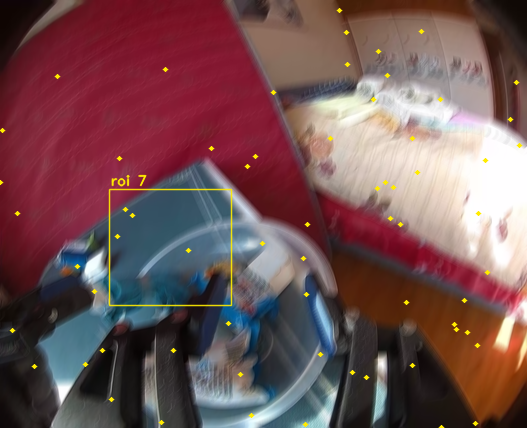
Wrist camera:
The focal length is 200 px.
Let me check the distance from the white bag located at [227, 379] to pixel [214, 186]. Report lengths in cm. 37.7
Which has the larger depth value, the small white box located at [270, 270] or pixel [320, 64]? pixel [320, 64]
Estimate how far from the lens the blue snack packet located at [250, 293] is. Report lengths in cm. 16.6
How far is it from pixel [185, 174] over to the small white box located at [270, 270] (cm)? 47.8
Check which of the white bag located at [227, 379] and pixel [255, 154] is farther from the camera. pixel [255, 154]
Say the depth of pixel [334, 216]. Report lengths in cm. 92.8
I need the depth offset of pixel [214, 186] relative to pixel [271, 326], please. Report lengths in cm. 25.8
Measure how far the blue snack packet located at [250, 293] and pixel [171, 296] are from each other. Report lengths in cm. 8.3
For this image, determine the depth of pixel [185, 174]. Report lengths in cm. 55.2
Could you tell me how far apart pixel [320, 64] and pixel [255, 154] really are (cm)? 238.8
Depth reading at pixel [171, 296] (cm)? 18.0
